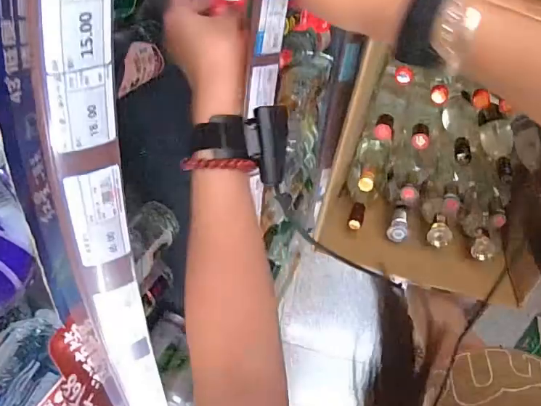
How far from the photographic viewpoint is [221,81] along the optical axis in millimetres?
356

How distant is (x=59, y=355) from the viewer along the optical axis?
0.316 meters

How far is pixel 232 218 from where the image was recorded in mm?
347

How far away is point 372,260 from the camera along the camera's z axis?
2.839 feet

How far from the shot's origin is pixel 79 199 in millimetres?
265

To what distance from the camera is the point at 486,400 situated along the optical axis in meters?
0.569

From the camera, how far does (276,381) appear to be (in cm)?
33.4

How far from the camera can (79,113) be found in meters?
0.232
